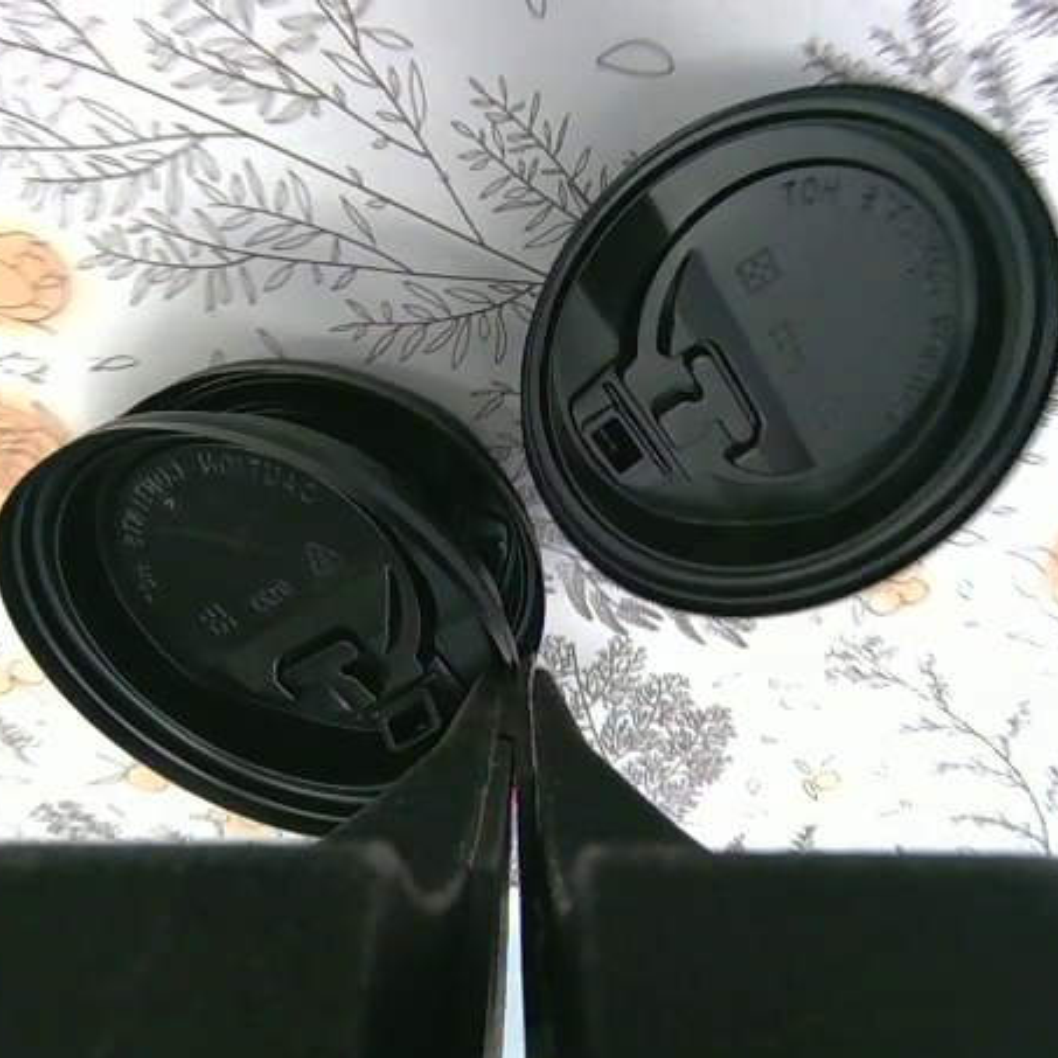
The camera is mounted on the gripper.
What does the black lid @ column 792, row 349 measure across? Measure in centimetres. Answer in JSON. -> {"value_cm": 9.2}
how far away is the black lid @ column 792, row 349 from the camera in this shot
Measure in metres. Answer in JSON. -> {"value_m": 0.163}
